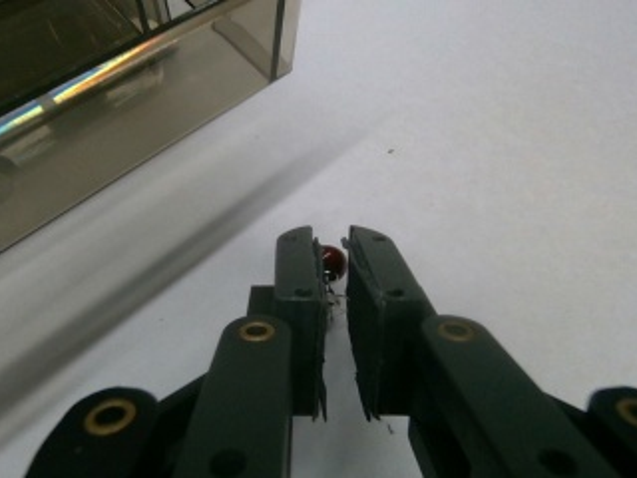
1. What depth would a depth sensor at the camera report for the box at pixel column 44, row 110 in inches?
2.5 inches
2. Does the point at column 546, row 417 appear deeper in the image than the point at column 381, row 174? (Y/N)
N
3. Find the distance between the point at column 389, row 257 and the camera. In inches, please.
3.5 inches
